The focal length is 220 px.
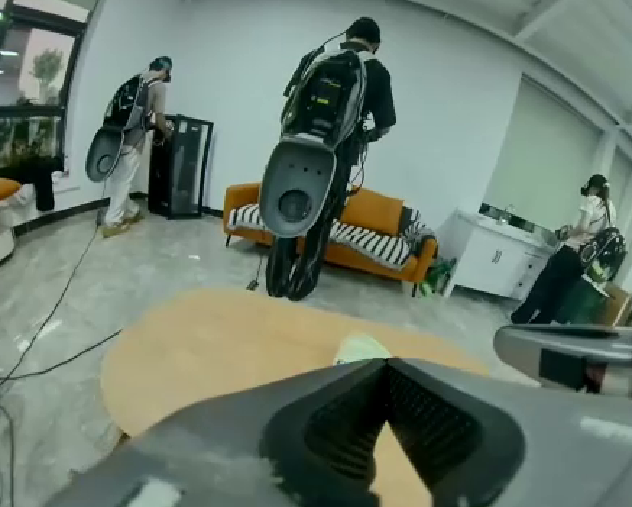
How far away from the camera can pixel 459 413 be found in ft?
0.19

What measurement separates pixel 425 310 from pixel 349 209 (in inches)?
40.81

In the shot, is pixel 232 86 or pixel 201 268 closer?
pixel 201 268

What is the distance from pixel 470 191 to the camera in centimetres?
168.0

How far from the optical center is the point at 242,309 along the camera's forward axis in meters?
0.62

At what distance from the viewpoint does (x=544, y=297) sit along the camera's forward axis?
3.728 feet

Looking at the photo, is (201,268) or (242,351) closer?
(242,351)

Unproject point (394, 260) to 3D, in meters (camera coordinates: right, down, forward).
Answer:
(0.547, 0.049, 1.473)

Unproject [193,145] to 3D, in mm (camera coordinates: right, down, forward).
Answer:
(-1277, -1040, 2042)

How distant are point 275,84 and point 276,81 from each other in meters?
0.03

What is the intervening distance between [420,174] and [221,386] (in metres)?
2.04

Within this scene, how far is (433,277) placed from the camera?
183.0 cm

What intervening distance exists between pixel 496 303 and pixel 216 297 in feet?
7.54

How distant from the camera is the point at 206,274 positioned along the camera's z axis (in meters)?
1.51

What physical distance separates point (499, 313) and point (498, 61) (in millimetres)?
2460

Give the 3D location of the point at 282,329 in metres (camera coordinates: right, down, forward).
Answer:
(-0.091, 0.197, 0.573)

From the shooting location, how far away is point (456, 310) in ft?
4.89

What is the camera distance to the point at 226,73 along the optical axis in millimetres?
1879

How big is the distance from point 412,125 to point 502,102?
0.95m

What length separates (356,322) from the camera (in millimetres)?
627

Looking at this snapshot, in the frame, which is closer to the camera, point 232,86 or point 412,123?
point 412,123
